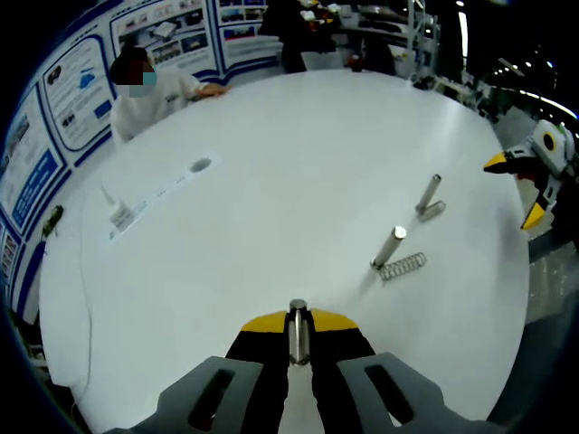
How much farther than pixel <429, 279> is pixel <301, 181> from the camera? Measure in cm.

10.0

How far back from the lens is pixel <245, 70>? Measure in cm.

160.5

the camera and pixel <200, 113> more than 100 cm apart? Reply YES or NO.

NO

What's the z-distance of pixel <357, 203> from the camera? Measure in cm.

22.9

